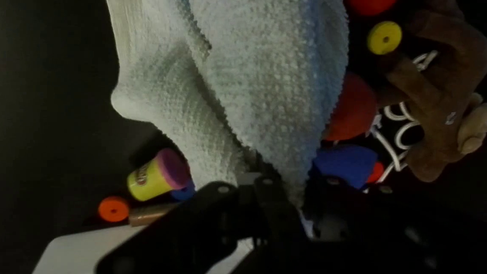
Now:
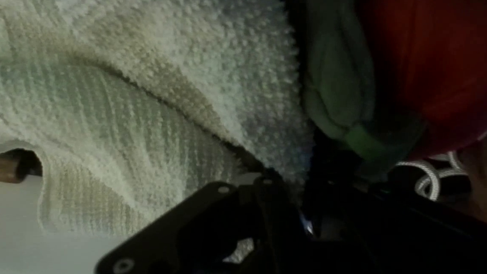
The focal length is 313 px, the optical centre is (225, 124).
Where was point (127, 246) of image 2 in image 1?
on the gripper
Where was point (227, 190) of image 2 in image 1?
on the gripper
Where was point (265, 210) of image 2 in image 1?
on the gripper
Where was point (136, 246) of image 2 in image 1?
on the gripper
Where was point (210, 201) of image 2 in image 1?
on the gripper
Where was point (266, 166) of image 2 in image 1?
on the gripper
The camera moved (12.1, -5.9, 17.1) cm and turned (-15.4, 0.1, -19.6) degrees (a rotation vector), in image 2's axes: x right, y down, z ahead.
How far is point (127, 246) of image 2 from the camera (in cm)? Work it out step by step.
Same point in image 1: it moves with the camera, so can't triangulate
Depth ~ 9.0 cm
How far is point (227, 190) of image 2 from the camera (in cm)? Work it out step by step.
Same point in image 1: it moves with the camera, so can't triangulate
Depth ~ 11.9 cm
